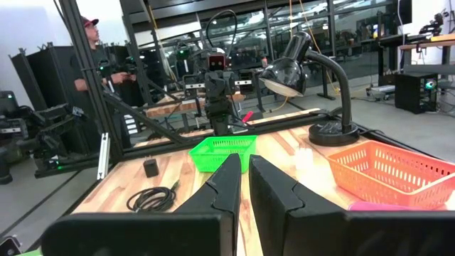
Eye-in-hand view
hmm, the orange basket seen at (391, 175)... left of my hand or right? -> Right
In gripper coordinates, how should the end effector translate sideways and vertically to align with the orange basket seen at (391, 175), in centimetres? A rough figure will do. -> Right: 28 centimetres, down: 17 centimetres
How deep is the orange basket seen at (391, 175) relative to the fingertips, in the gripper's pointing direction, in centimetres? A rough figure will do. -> 26 centimetres
